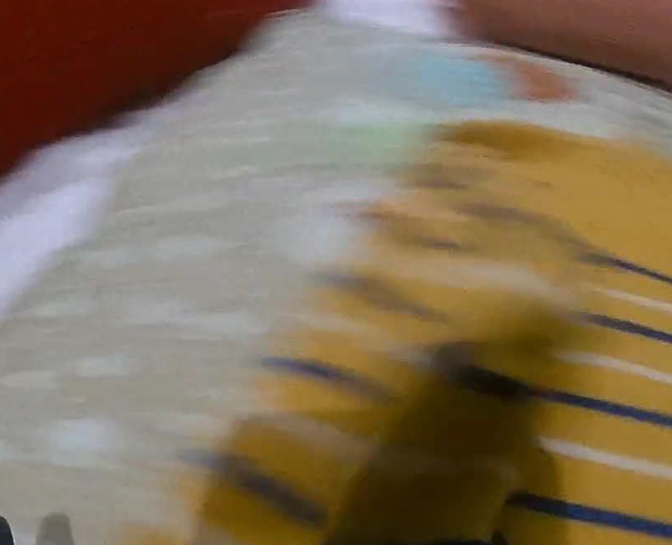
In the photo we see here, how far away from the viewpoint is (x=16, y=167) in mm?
269

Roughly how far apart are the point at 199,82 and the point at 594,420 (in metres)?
0.33

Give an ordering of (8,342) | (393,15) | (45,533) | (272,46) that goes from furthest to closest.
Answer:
(393,15) → (272,46) → (8,342) → (45,533)

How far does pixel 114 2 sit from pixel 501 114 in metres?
0.27

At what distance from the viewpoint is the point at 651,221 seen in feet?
0.79

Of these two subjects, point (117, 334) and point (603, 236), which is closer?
point (117, 334)

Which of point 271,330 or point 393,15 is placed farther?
point 393,15

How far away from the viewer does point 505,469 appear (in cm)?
12.3

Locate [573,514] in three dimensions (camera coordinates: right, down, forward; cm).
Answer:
(6.8, 6.1, 11.7)

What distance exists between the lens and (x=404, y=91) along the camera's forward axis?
35.6 centimetres

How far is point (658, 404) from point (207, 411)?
152mm

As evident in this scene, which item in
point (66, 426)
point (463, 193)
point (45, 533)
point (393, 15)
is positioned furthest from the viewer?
point (393, 15)

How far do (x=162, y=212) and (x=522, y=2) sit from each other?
44.7 cm

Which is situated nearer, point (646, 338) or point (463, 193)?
point (646, 338)

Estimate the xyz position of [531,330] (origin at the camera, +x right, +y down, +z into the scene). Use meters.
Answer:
(0.063, 0.016, 0.155)

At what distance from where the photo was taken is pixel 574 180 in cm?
25.9

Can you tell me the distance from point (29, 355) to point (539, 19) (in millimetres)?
542

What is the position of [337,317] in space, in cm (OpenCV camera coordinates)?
(0.0, 1.3, 14.6)

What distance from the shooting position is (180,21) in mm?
322

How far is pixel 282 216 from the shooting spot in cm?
22.0

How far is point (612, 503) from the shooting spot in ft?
0.39

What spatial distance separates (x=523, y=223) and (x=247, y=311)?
11.8 cm

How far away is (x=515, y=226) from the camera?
7.85 inches
